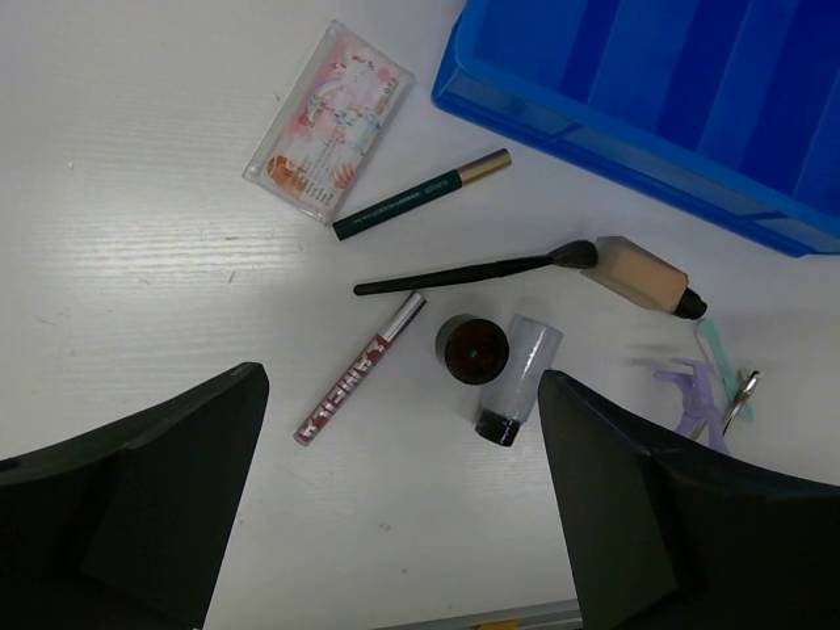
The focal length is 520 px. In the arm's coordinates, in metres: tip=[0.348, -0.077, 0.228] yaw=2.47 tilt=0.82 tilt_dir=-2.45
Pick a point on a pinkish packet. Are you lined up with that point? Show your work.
Pinkish packet: at (328, 121)
Where the gripper would land if lowered straight down: (347, 319)
Error right in the picture ≈ -0.012 m
Error up in the picture ≈ 0.128 m
Picture right, in the arm's axes = (cos(yaw), sin(yaw)) = (cos(2.47), sin(2.47)) = (-0.783, 0.622)
Picture up, in the arm's axes = (-sin(yaw), cos(yaw)) = (-0.622, -0.783)
Move = error right × picture right + error up × picture up = -0.012 × (-0.783, 0.622) + 0.128 × (-0.622, -0.783) = (-0.070, -0.108) m
Target = tip + move = (0.348, -0.077) + (-0.070, -0.108) = (0.278, -0.185) m
Distance to move = √((-0.070)² + (-0.108)²) = 0.129 m
Lined up (within 0.02 m)? 0.129 ≥ 0.02, so no
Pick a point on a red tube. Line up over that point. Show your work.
Red tube: at (360, 370)
Where the gripper would land if lowered straight down: (347, 319)
Error right in the picture ≈ 0.008 m
Error up in the picture ≈ -0.034 m
Picture right, in the arm's axes = (cos(yaw), sin(yaw)) = (cos(2.47), sin(2.47)) = (-0.783, 0.622)
Picture up, in the arm's axes = (-sin(yaw), cos(yaw)) = (-0.622, -0.783)
Move = error right × picture right + error up × picture up = 0.008 × (-0.783, 0.622) + (-0.034) × (-0.622, -0.783) = (0.015, 0.032) m
Target = tip + move = (0.348, -0.077) + (0.015, 0.032) = (0.363, -0.045) m
Distance to move = √(0.015² + 0.032²) = 0.035 m
Lined up already (within 0.02 m)? 0.035 ≥ 0.02, so no
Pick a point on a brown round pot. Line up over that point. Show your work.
Brown round pot: at (473, 349)
Where the gripper would land if lowered straight down: (347, 319)
Error right in the picture ≈ 0.082 m
Error up in the picture ≈ -0.019 m
Picture right, in the arm's axes = (cos(yaw), sin(yaw)) = (cos(2.47), sin(2.47)) = (-0.783, 0.622)
Picture up, in the arm's axes = (-sin(yaw), cos(yaw)) = (-0.622, -0.783)
Move = error right × picture right + error up × picture up = 0.082 × (-0.783, 0.622) + (-0.019) × (-0.622, -0.783) = (-0.052, 0.066) m
Target = tip + move = (0.348, -0.077) + (-0.052, 0.066) = (0.296, -0.011) m
Distance to move = √((-0.052)² + 0.066²) = 0.084 m
Lined up already (within 0.02 m)? 0.084 ≥ 0.02, so no
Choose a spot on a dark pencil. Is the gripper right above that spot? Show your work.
Dark pencil: at (420, 194)
Where the gripper would land if lowered straight down: (347, 319)
Error right in the picture ≈ 0.049 m
Error up in the picture ≈ 0.085 m
Picture right, in the arm's axes = (cos(yaw), sin(yaw)) = (cos(2.47), sin(2.47)) = (-0.783, 0.622)
Picture up, in the arm's axes = (-sin(yaw), cos(yaw)) = (-0.622, -0.783)
Move = error right × picture right + error up × picture up = 0.049 × (-0.783, 0.622) + 0.085 × (-0.622, -0.783) = (-0.091, -0.036) m
Target = tip + move = (0.348, -0.077) + (-0.091, -0.036) = (0.257, -0.113) m
Distance to move = √((-0.091)² + (-0.036)²) = 0.098 m
Lined up (within 0.02 m)? 0.098 ≥ 0.02, so no
